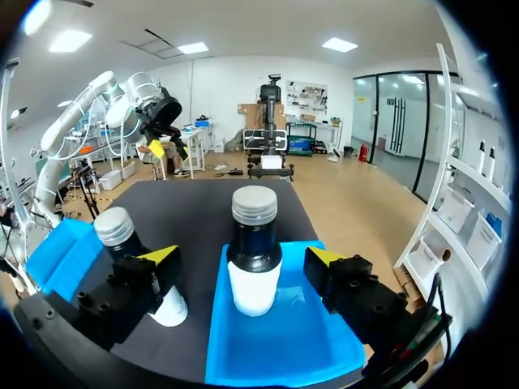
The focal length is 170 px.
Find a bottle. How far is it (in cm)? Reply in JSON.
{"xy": [255, 249], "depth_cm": 15.3}
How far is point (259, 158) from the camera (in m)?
2.94
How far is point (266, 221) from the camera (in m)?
0.14
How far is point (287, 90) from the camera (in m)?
3.67
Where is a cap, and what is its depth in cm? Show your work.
Location: (255, 202)
Edge pixels: (232, 205), (276, 205)
Size in the image = 276 - 232 = 44 px
Actual size: about 3.8 cm
Distance = focal length * actual size / size in the image = 170 * 3.8 / 44 = 14.7 cm
